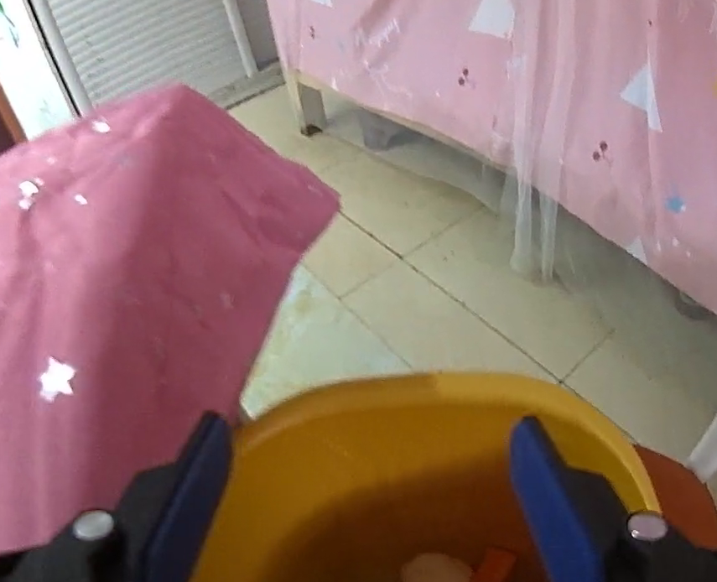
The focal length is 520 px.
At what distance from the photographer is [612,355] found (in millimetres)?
949

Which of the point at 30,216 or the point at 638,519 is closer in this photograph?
the point at 638,519

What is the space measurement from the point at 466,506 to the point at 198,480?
0.26m

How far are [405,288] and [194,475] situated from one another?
1114 mm

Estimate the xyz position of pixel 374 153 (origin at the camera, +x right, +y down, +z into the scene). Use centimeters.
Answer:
(5.0, -44.1, 161.2)

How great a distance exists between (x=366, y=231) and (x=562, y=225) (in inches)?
20.51

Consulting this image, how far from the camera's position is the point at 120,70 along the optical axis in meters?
1.76

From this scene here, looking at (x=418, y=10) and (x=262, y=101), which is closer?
(x=418, y=10)

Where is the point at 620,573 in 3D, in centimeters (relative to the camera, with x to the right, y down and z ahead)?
(4.0, 4.4, 6.4)

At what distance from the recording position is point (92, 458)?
126 millimetres

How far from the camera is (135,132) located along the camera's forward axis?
25.9cm

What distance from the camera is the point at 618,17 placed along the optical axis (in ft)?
2.24

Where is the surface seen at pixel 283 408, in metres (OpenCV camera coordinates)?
(-0.037, 0.058, 0.249)

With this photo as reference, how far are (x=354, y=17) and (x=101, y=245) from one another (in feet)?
4.02

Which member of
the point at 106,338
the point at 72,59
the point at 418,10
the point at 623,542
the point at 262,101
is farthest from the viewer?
the point at 262,101

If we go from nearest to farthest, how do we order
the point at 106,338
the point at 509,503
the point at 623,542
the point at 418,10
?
the point at 623,542 → the point at 106,338 → the point at 509,503 → the point at 418,10

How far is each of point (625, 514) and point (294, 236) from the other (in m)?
0.29

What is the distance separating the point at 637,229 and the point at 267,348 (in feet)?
2.63

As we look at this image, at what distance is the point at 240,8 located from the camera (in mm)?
1922

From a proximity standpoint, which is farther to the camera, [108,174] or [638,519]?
[108,174]

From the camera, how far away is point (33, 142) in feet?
0.99

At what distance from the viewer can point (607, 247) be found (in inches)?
41.74

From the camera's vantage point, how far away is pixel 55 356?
150mm
